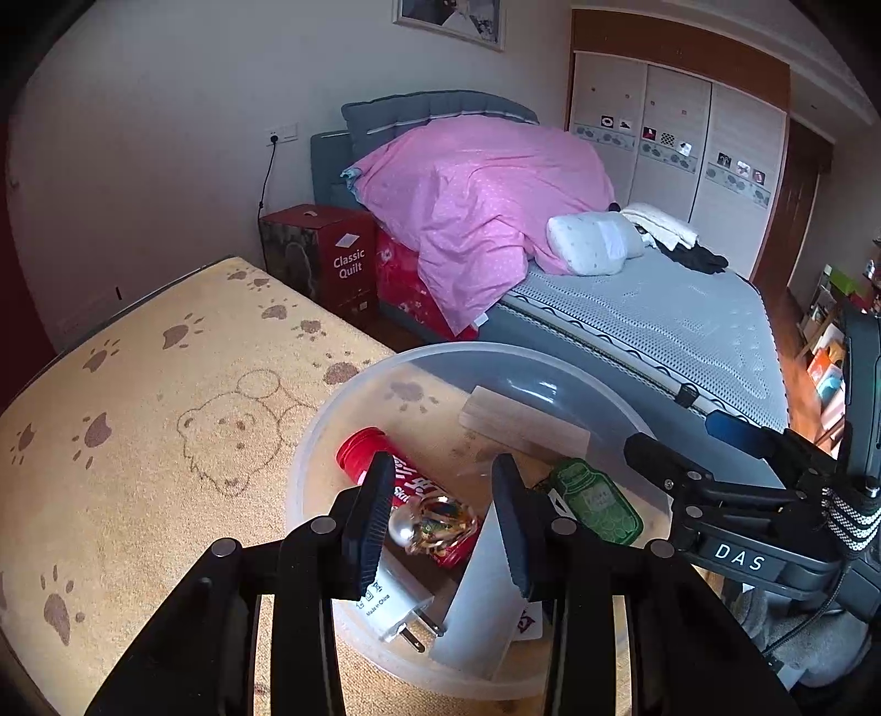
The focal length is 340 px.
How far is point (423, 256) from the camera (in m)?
1.164
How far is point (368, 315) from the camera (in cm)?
146.9
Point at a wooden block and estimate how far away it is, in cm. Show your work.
Pixel: (500, 418)
Endpoints: (464, 403), (586, 454)
Apparent size = √((586 − 464)² + (454 − 403)²) = 132 px
True size ≈ 9.0 cm
Distance from the camera = focal length × true size ÷ apparent size = 340 × 9.0 ÷ 132 = 23.2 cm
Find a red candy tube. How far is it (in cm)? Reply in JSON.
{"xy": [356, 453], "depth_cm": 18.1}
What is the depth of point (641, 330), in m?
0.914
